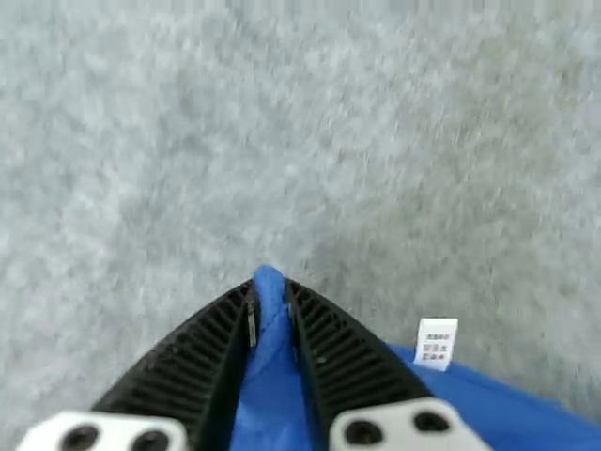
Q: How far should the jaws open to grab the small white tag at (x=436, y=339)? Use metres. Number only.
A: 0.015
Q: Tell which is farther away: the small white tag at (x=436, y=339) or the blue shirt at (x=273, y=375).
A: small white tag
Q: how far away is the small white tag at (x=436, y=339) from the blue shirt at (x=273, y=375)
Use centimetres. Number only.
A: 8.2
